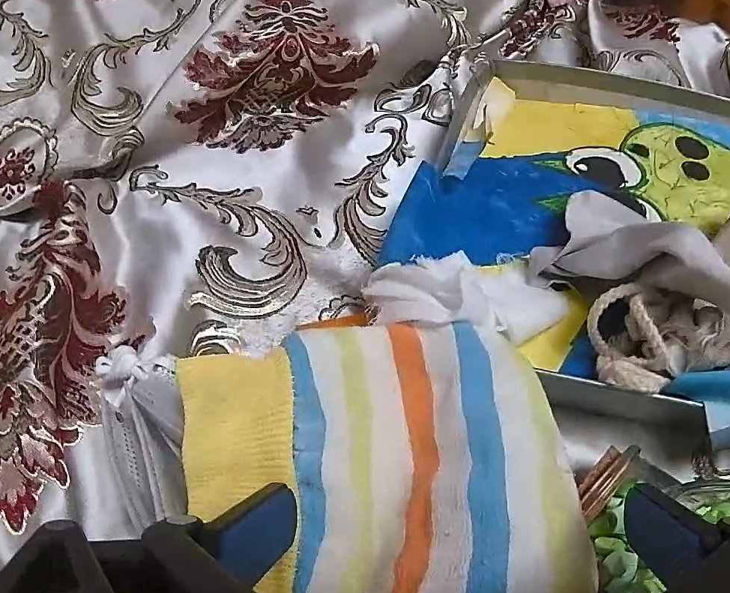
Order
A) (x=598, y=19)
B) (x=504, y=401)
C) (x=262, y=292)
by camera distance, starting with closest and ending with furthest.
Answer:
(x=504, y=401), (x=262, y=292), (x=598, y=19)

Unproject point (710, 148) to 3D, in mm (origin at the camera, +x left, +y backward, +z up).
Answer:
(-238, -334, 113)

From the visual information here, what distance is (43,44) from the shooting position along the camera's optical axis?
351mm

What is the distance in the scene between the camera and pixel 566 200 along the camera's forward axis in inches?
12.79

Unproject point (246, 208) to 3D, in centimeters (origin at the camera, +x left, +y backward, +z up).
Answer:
(7.1, -32.7, 5.2)

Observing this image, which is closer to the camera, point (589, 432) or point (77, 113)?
point (589, 432)

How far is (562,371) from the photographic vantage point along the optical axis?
0.249m

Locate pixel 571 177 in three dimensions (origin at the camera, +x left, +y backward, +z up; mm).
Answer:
(-129, -337, 79)

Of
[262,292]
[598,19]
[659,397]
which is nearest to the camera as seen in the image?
[659,397]

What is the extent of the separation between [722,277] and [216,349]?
22.4 centimetres

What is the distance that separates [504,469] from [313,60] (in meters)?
0.346

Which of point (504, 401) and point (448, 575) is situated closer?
point (448, 575)

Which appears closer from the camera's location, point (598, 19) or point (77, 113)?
point (77, 113)

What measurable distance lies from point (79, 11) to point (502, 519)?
18.00 inches

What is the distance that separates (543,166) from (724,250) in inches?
5.53

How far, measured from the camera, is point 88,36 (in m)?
0.360

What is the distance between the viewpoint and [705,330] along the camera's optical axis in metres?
0.207

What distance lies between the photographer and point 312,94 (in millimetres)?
415

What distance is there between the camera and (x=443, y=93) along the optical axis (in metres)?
0.417

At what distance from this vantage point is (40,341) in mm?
203

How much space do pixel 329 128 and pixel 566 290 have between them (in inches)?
8.65

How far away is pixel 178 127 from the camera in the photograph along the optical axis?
1.192 ft

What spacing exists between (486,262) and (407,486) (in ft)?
0.546
